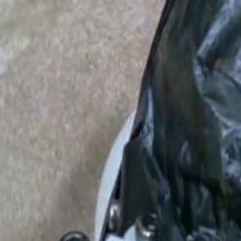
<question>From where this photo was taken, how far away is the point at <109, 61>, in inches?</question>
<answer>19.5 in.</answer>
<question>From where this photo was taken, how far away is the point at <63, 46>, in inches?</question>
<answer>18.8 in.</answer>
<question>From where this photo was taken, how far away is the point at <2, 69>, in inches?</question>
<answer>17.2 in.</answer>
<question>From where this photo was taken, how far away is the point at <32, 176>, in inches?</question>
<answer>15.8 in.</answer>
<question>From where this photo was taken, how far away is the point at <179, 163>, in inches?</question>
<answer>3.9 in.</answer>
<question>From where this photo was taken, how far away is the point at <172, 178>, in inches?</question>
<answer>4.0 in.</answer>
